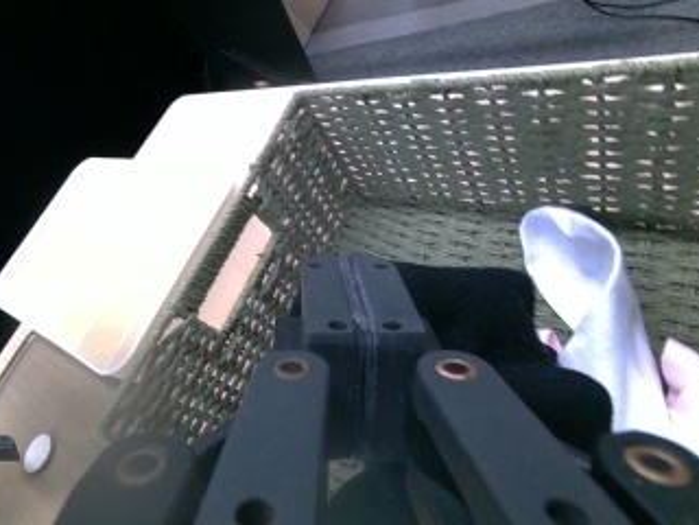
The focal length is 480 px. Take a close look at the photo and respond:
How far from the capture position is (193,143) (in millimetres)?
599

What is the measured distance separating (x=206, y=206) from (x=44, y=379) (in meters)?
0.273

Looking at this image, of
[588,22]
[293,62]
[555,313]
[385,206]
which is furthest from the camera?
[293,62]

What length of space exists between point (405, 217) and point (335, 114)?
98 mm

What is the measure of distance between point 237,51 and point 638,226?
1.500 m

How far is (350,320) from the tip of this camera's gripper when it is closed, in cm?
2.6

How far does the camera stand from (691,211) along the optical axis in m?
0.278

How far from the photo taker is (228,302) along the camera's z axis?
346 mm

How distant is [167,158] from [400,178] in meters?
0.378

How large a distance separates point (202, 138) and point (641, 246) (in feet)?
1.617

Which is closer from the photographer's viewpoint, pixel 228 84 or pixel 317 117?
pixel 317 117

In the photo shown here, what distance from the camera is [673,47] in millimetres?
1155

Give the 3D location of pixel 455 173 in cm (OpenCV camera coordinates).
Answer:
(7.2, -6.1, 33.7)

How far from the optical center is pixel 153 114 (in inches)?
58.44

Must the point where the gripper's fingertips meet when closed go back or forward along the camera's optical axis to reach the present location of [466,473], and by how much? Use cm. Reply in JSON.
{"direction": "back", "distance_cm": 5.6}

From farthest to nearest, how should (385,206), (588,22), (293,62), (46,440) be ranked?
(293,62), (588,22), (46,440), (385,206)

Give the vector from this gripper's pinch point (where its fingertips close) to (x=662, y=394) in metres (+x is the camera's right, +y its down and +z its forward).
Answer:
(0.146, 0.055, 0.119)

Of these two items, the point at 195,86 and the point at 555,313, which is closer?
the point at 555,313

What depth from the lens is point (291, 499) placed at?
0.155ft

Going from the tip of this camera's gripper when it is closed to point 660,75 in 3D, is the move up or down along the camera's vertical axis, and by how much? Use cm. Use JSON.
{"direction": "up", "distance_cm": 8.7}

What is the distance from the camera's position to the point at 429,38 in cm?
157.5

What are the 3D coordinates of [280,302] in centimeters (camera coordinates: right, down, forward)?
(-5.2, 3.0, 35.5)

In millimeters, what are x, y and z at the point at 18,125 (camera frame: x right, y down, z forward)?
(-873, -362, 1164)

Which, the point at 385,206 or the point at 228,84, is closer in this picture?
the point at 385,206

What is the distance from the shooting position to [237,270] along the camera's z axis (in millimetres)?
344

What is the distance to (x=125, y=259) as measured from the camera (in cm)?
45.2

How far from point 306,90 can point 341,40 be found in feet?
5.395
